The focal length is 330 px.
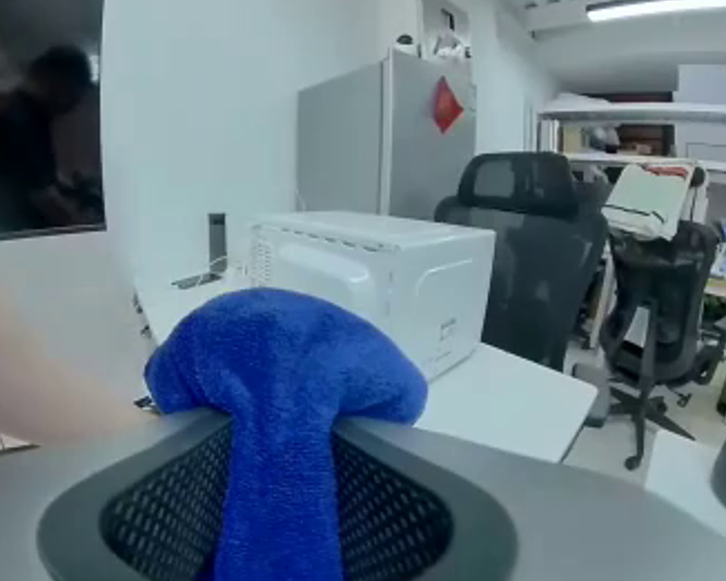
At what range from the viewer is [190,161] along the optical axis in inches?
40.84

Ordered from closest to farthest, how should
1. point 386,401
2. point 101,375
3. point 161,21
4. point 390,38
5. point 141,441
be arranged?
point 141,441, point 386,401, point 161,21, point 101,375, point 390,38

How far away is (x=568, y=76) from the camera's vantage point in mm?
3012

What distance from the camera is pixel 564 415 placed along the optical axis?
0.53 m

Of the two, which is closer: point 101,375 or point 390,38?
point 101,375

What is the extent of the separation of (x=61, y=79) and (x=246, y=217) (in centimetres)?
88.4

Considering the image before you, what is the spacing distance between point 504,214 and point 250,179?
3.038ft

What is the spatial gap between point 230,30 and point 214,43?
93 mm

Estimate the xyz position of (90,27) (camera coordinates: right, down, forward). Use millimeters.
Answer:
(-489, -490, 378)

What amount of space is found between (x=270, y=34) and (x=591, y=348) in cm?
297.9

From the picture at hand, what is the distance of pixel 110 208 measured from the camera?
0.89m

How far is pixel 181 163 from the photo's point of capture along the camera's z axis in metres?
1.02

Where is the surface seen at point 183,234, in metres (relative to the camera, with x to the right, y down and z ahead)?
(-0.649, -0.196, 1.095)

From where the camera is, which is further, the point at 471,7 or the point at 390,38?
the point at 471,7

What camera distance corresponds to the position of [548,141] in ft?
9.23

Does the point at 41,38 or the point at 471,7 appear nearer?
the point at 41,38

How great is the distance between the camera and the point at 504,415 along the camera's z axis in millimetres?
532

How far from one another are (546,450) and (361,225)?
45.3 centimetres

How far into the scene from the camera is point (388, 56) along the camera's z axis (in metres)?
0.89

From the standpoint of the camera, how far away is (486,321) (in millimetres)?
1085

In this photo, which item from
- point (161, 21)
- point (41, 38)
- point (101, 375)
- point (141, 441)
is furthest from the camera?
point (101, 375)

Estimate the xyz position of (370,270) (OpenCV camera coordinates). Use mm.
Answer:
(12, -28, 485)

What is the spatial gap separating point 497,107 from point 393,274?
2203mm
